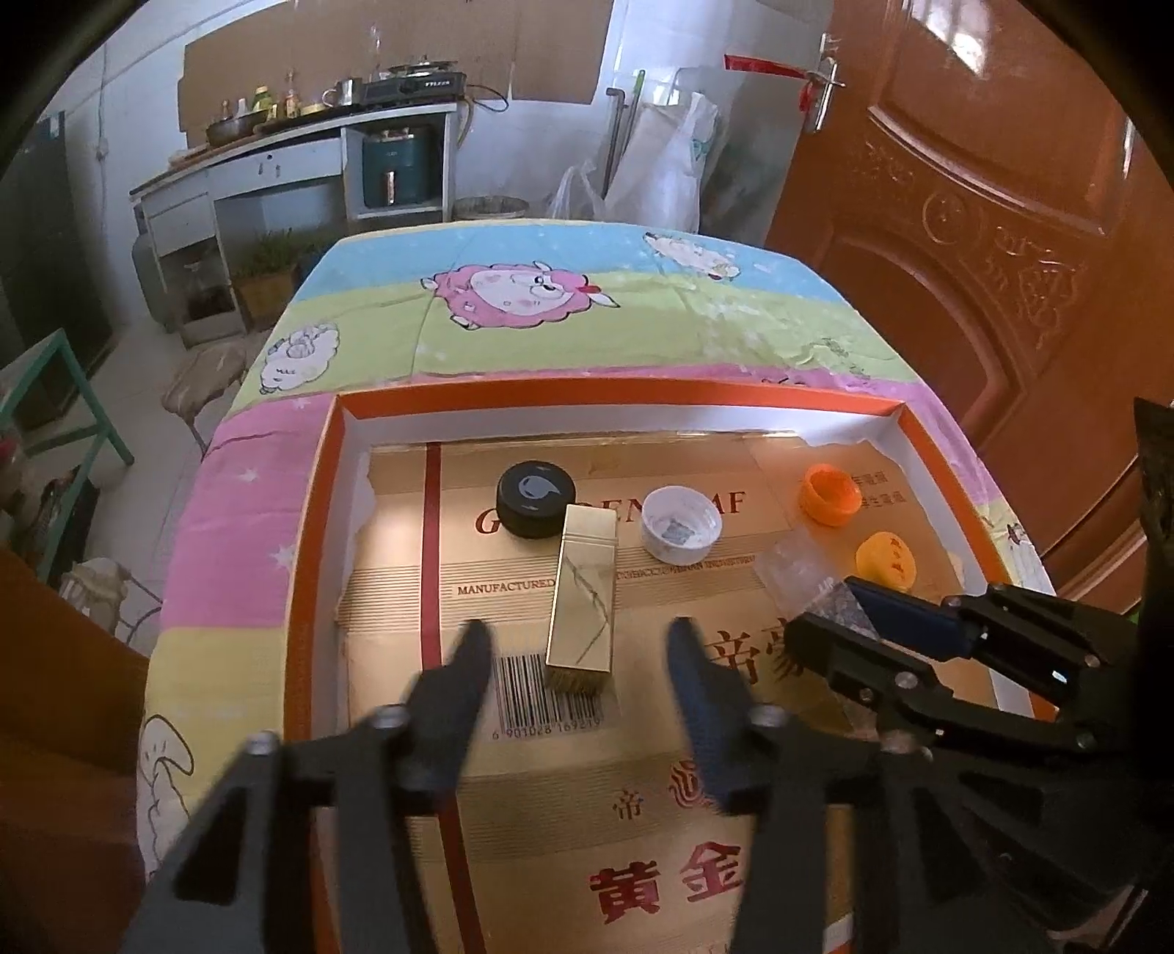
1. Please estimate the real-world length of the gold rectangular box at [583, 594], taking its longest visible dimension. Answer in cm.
6.1 centimeters
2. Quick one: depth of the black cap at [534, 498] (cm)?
16.0 centimeters
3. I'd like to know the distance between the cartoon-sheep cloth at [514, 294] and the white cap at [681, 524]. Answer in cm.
21.3 centimeters
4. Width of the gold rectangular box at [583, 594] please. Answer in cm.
1.8 centimeters
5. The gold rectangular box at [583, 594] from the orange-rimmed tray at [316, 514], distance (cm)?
9.2 centimeters
